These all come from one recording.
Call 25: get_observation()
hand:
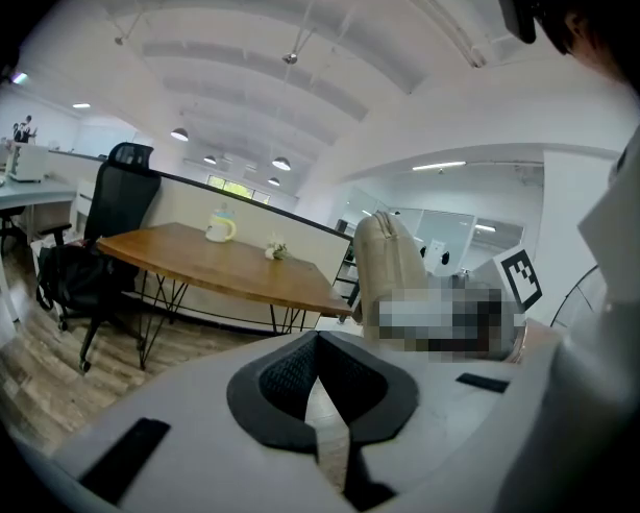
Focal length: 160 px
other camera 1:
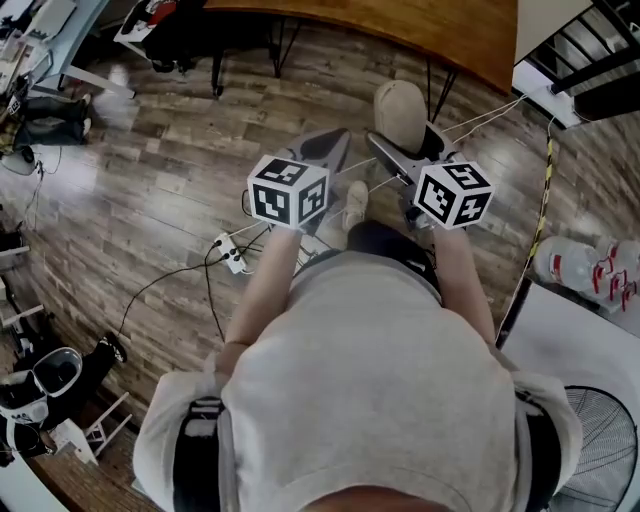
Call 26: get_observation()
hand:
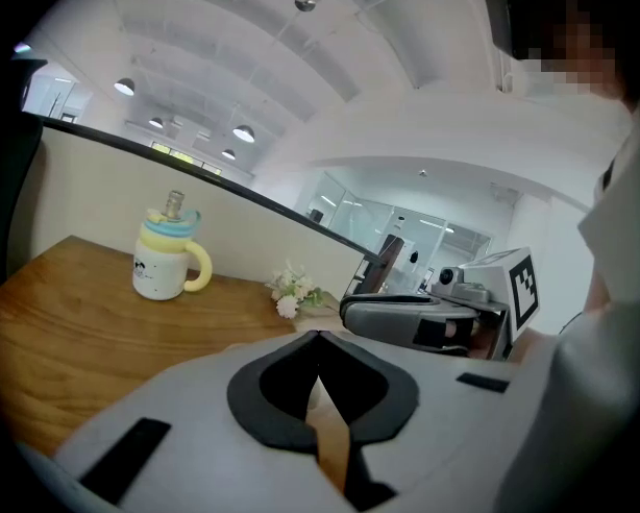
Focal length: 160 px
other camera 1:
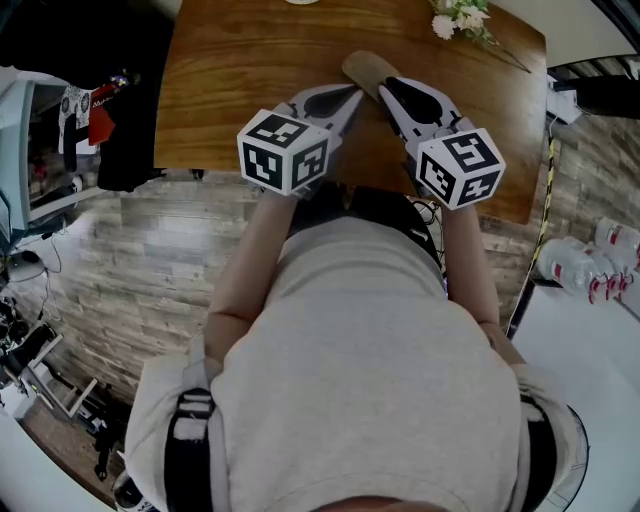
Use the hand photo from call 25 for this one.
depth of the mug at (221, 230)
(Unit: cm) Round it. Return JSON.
{"result_cm": 76}

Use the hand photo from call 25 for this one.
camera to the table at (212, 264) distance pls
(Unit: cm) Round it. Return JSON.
{"result_cm": 52}

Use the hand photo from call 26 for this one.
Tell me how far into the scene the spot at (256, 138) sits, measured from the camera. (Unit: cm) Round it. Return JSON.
{"result_cm": 400}

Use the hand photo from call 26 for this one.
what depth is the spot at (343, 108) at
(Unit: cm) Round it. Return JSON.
{"result_cm": 240}

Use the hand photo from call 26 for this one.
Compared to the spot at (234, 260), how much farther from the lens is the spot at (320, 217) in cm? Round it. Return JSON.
{"result_cm": 200}

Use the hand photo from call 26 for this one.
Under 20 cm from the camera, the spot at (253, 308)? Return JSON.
{"result": false}

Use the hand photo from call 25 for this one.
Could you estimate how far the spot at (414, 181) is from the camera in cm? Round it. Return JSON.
{"result_cm": 332}

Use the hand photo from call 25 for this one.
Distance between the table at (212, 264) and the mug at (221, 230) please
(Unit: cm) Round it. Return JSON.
{"result_cm": 32}

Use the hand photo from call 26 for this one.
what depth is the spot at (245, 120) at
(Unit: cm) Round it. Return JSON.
{"result_cm": 344}

